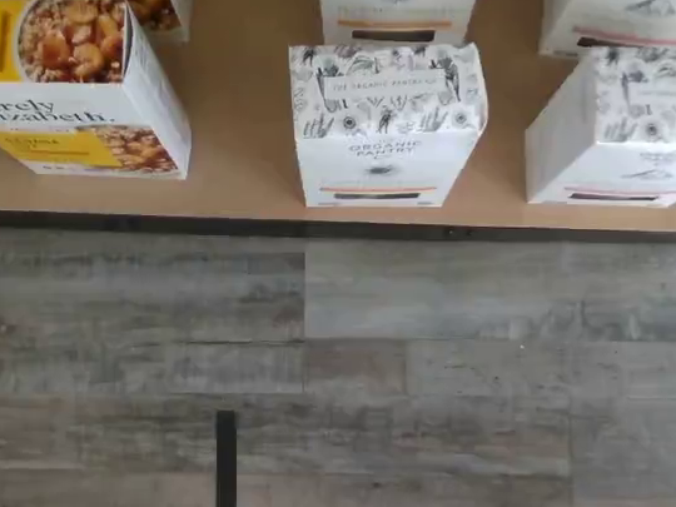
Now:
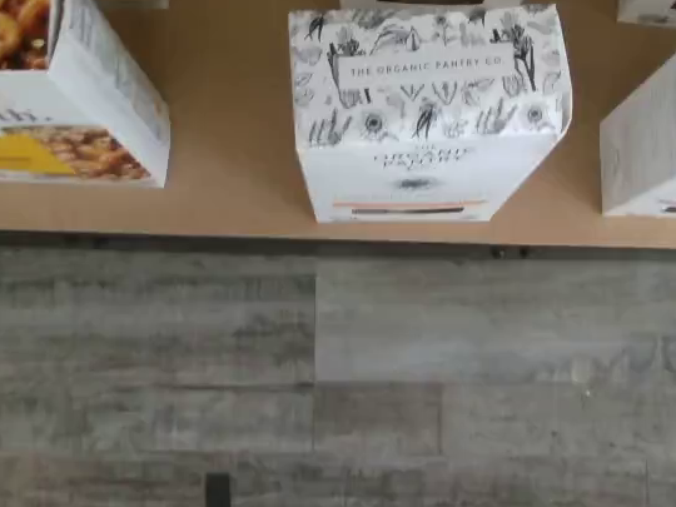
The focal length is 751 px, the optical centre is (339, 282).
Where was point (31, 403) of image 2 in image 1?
[73, 355]
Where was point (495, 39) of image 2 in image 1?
[432, 66]
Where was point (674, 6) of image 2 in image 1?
[578, 44]
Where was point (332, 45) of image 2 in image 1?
[319, 69]
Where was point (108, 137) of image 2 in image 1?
[152, 135]
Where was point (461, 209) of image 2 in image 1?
[417, 195]
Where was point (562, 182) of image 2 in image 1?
[498, 178]
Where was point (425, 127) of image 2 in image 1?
[384, 126]
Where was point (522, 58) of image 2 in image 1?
[451, 79]
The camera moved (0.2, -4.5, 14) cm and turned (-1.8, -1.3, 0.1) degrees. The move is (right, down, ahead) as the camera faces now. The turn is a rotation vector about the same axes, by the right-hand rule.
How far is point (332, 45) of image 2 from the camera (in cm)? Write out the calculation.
In image 1: (319, 69)
Lens distortion: small
Without the rotation = (319, 69) rotated by (1.8, 1.3, -0.1) degrees = (336, 43)
Shift in x = 336 - 332 = 4 px, too small to triangulate
Estimated depth ≈ 33.9 cm
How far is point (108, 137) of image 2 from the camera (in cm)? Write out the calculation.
In image 1: (152, 135)
Lens distortion: small
Without the rotation = (152, 135) rotated by (1.8, 1.3, -0.1) degrees = (169, 112)
Shift in x = 169 - 108 = 61 px
Pixels from centre = 169 - 339 = -170 px
Depth = (focal length · move right - pixels from centre · move ahead) / shift = (751 · 0.2 - (-170) · 14) / 61 = (150.2 - (-2380)) / 61 = 2530.2 / 61 = 41.5 cm
